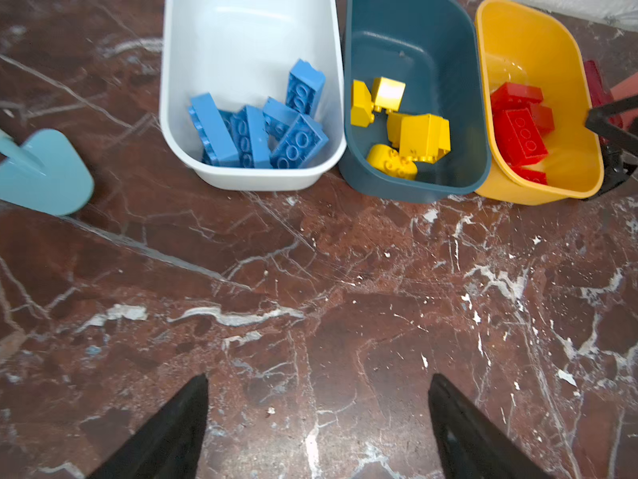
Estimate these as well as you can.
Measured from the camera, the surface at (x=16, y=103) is 25.9 cm away.
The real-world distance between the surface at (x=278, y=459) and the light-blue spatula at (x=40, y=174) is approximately 32.8 cm.
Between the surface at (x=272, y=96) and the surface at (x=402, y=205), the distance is 19.8 cm.
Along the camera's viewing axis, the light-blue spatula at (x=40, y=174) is 24.7 cm out.
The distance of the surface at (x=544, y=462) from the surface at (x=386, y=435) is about 18.7 cm.
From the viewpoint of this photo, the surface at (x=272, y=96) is 31.7 cm away.
